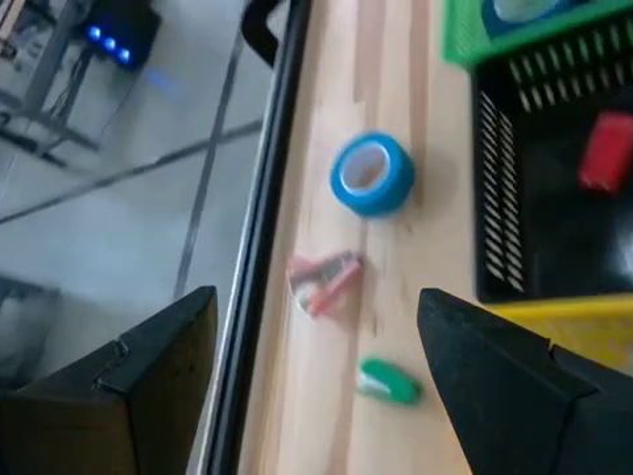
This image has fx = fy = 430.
### what correction lines the end effector up with the red stapler located at [615, 149]? horizontal and vertical
16.3 centimeters right and 2.5 centimeters up

### By how much should the gripper move forward to bring its tips level with the red stapler located at [615, 149]?
about 12.9 centimeters

